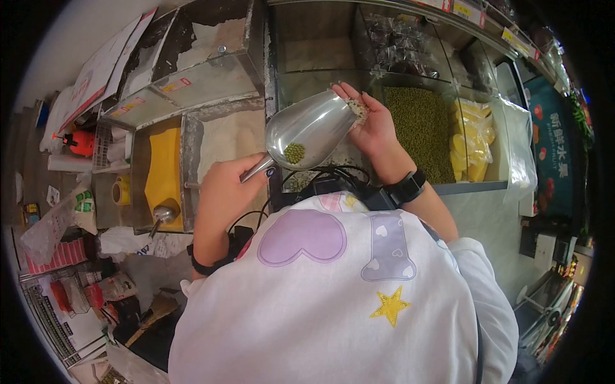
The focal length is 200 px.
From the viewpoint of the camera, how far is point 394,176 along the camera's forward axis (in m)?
0.270

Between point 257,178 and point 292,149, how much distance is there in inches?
3.32

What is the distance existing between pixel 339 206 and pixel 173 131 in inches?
29.46

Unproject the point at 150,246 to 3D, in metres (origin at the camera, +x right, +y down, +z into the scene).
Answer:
(-1.125, 0.400, 1.134)

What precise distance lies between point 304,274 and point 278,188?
0.335 m

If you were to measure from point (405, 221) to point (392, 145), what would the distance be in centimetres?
14.1

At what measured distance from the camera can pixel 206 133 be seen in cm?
64.5

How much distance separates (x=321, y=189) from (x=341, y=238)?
0.167m

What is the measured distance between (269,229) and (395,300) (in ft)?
0.445

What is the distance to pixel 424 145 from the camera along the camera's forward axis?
0.536 m

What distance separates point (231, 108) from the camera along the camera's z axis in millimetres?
579

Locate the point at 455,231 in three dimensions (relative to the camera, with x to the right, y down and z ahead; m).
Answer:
(0.256, 0.063, 0.245)

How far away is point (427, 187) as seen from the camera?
0.861 feet

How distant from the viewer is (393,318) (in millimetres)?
122

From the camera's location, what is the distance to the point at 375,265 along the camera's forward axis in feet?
0.501

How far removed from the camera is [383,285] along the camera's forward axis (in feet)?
0.446

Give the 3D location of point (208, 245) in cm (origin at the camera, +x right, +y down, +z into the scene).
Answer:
(-12.1, 6.9, 23.5)

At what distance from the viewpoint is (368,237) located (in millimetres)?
170
